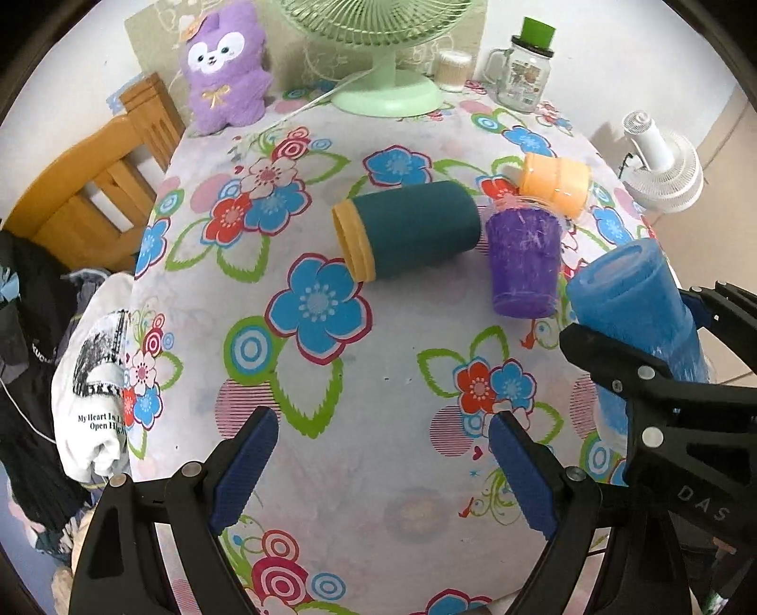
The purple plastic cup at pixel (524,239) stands 69 mm high.
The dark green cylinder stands 57 mm high.
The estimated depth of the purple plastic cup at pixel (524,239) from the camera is 185 mm.
